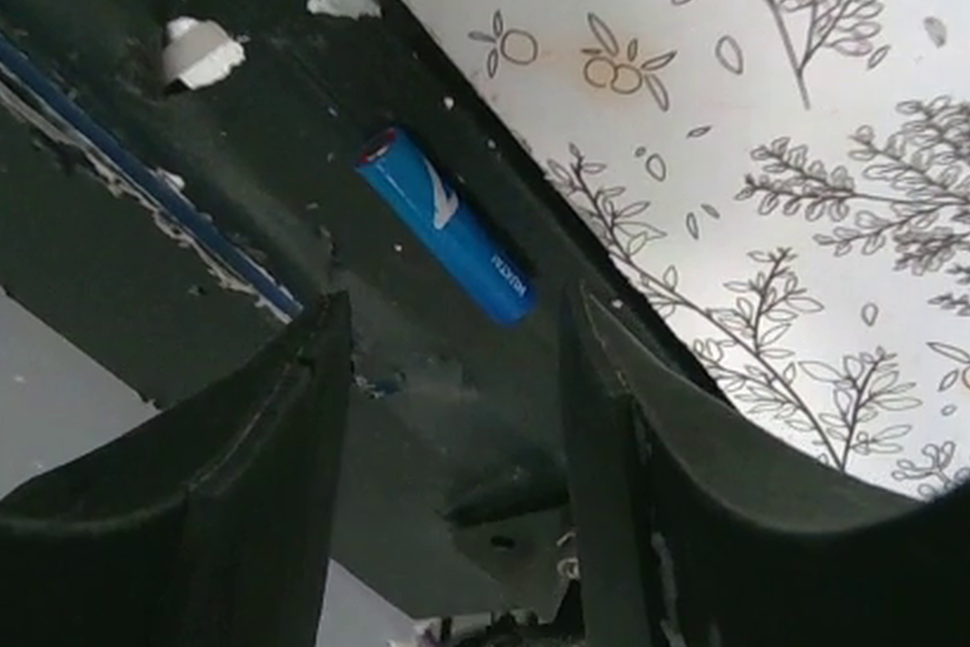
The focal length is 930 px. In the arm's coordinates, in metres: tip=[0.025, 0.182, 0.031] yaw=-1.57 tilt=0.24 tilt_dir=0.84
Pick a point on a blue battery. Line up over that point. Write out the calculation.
Blue battery: pixel (397, 168)
Where the gripper would land: (475, 232)
Offset right in the image ≈ -0.013 m
Offset up in the image ≈ 0.013 m
Image right, in the arm's axes = (cos(yaw), sin(yaw)) = (cos(-1.57), sin(-1.57)) = (0.001, -1.000)
Image up, in the arm's axes = (-sin(yaw), cos(yaw)) = (1.000, 0.001)
Move = offset right · image right + offset up · image up = -0.013 · (0.001, -1.000) + 0.013 · (1.000, 0.001) = (0.013, 0.013) m
New position = tip + move = (0.025, 0.182) + (0.013, 0.013) = (0.038, 0.195) m
Length of the move = √(0.013² + 0.013²) = 0.018 m
Lined up already (within 0.02 m)? 0.018 < 0.02, so yes
